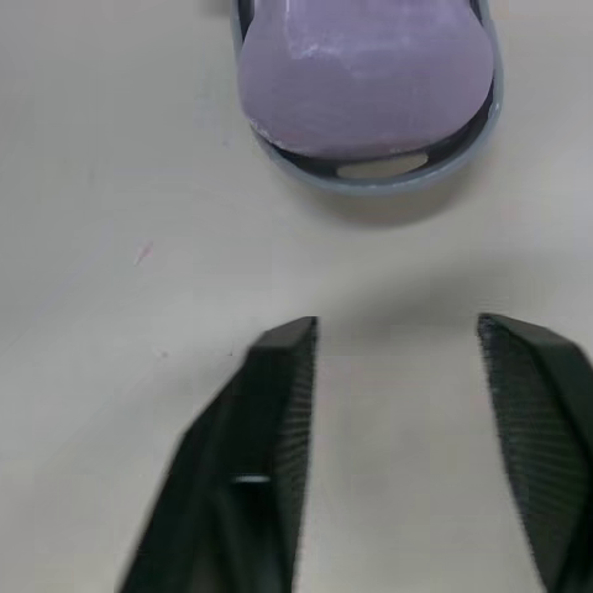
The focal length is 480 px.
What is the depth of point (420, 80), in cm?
9.4
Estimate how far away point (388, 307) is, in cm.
11.0
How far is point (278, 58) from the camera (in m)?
0.09
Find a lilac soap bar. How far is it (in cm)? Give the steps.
Pixel: (346, 79)
Edge pixels: (239, 79), (492, 79)
Size in pixels = 492 - 239 = 253 px
Actual size ≈ 5.3 cm
Distance = focal length · actual size / size in pixels = 480 · 5.3 / 253 = 10.1 cm
